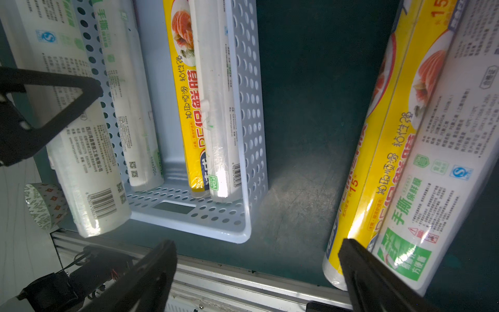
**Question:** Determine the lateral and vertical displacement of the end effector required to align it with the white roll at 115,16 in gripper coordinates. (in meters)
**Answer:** It's 0.189 meters to the left and 0.136 meters up in the gripper's frame.

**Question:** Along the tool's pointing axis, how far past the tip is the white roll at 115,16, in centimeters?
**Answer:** The white roll at 115,16: 22.0 centimeters.

